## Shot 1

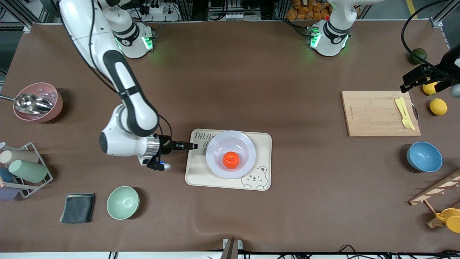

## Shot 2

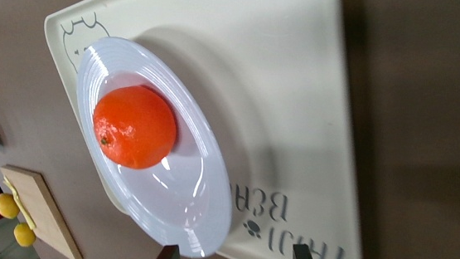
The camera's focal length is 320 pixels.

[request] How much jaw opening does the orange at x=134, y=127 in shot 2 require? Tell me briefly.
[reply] My estimate is 0.071 m.
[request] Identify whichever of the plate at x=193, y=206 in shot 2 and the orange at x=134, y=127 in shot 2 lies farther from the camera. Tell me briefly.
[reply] That would be the plate.
